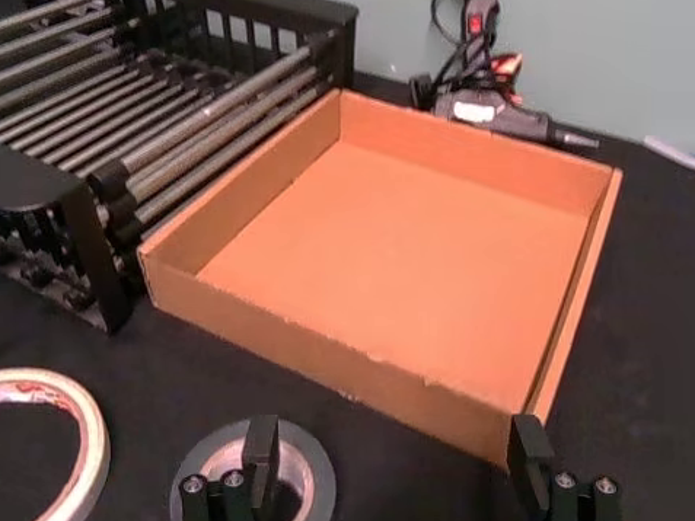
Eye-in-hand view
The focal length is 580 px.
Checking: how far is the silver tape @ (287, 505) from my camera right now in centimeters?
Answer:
22.4 centimeters
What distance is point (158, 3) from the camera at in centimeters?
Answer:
46.6 centimeters
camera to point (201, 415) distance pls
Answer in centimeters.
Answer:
25.9 centimeters
